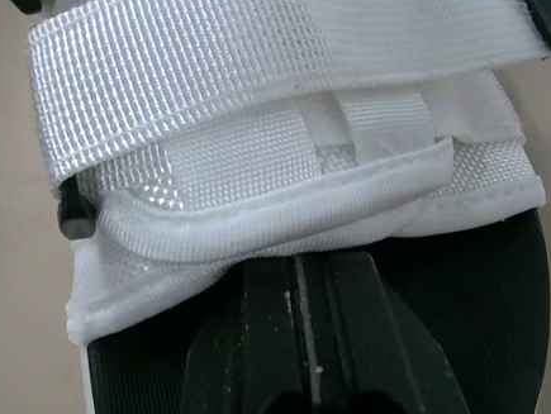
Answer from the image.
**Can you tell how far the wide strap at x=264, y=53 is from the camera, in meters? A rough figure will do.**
Approx. 0.07 meters.

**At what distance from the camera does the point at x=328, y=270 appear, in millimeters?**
Approx. 75 millimeters.

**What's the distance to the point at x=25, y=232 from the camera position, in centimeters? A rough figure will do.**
Approx. 13 centimeters.

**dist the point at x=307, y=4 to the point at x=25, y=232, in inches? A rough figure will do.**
Approx. 4 inches.

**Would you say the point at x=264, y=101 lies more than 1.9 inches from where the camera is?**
Yes.

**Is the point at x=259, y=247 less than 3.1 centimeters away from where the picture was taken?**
No.

